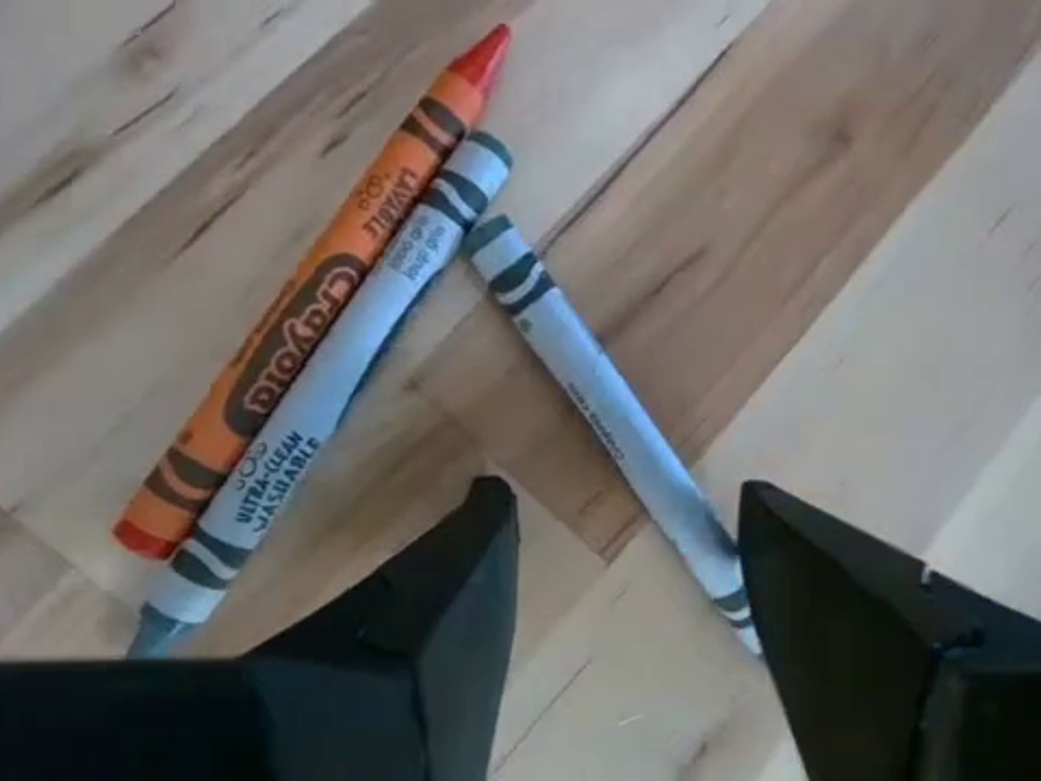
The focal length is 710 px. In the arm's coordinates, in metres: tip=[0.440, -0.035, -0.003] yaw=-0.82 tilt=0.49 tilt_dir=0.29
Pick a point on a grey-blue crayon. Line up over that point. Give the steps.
Grey-blue crayon: at (590, 413)
Going straight down, the gripper lands at: (631, 507)
Gap right in the picture ≈ -0.008 m
Gap up in the picture ≈ 0.015 m
Picture right, in the arm's axes = (cos(yaw), sin(yaw)) = (cos(-0.82), sin(-0.82)) = (0.682, -0.731)
Picture up, in the arm's axes = (-sin(yaw), cos(yaw)) = (0.731, 0.682)
Move = gap right × picture right + gap up × picture up = -0.008 × (0.682, -0.731) + 0.015 × (0.731, 0.682) = (0.006, 0.016) m
New position = tip + move = (0.440, -0.035) + (0.006, 0.016) = (0.446, -0.019) m
Length of the move = √(0.006² + 0.016²) = 0.017 m
Lined up to begin with (within 0.02 m)? 0.017 < 0.02, so yes
